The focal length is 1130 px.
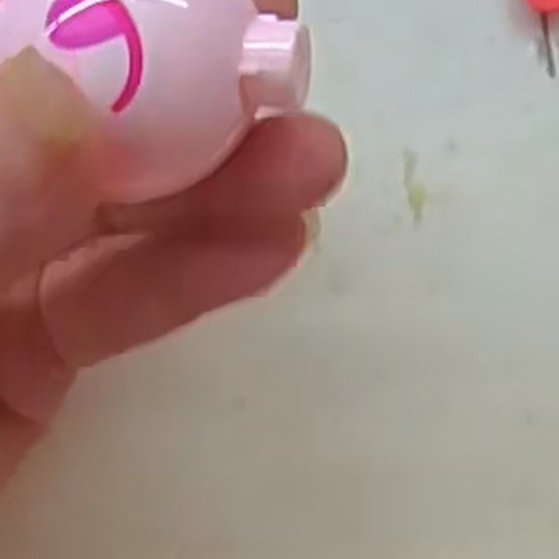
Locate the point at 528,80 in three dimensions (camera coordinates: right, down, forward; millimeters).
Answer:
(49, -39, 227)

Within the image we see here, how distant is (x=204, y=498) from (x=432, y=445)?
0.04 m

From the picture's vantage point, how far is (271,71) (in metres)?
0.13

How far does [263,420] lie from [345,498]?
2.1 centimetres

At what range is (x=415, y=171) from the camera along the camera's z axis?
0.736 feet

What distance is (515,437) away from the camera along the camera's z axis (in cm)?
22.4

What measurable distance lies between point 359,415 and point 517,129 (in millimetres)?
64

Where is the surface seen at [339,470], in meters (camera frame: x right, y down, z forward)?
(0.011, 0.036, 0.220)

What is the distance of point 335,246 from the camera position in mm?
222

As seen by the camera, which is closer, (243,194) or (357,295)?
(243,194)

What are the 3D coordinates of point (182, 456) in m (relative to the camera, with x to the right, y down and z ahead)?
(-0.019, 0.034, 0.217)

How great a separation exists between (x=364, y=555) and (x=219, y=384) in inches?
1.66

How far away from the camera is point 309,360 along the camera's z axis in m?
0.22

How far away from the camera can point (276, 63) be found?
0.13 metres

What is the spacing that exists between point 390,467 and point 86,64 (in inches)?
4.82

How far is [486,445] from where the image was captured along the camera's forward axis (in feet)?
0.73

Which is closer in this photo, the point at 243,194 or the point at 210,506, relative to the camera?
the point at 243,194

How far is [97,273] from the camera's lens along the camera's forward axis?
0.16 m

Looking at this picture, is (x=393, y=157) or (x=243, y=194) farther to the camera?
(x=393, y=157)

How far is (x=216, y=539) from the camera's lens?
0.711 ft
